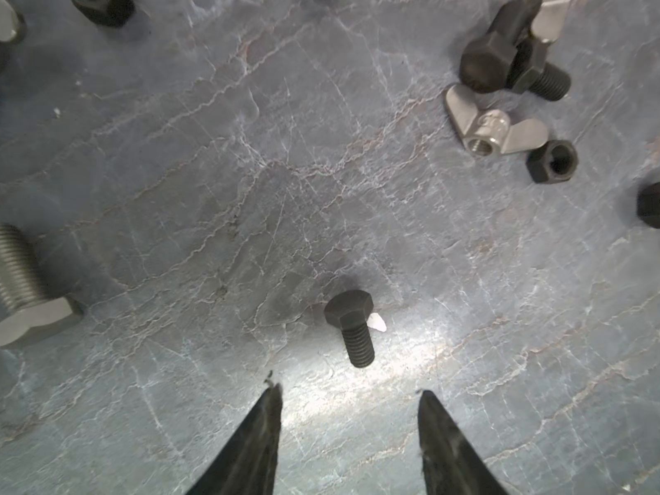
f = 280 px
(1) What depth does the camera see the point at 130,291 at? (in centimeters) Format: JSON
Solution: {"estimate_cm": 14.3}
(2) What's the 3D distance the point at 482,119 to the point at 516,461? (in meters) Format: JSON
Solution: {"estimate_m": 0.186}
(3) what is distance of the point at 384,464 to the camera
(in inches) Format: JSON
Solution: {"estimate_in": 6.1}
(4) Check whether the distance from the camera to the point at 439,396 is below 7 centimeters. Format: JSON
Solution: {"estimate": false}
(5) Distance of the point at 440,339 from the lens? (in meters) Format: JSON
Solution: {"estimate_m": 0.153}
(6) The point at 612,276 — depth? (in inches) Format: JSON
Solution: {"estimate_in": 6.2}
